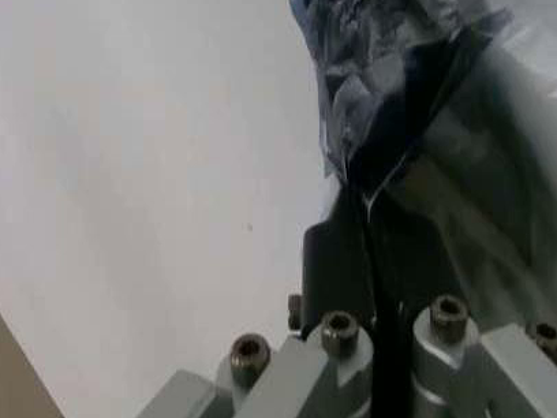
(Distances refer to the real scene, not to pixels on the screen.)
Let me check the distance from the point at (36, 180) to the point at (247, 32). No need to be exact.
approx. 0.33m
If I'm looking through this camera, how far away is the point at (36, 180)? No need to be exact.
approx. 0.44m
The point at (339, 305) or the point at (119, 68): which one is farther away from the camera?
the point at (119, 68)
